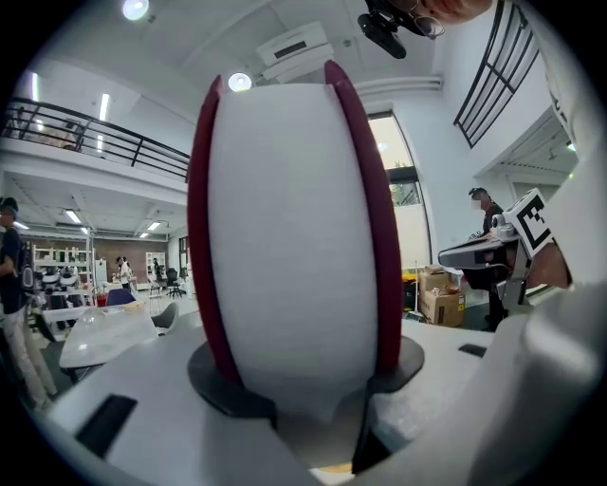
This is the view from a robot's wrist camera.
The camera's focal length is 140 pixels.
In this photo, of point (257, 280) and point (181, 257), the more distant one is point (181, 257).
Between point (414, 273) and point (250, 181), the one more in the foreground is point (250, 181).
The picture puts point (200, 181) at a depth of 9cm.
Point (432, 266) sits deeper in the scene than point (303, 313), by 185cm.
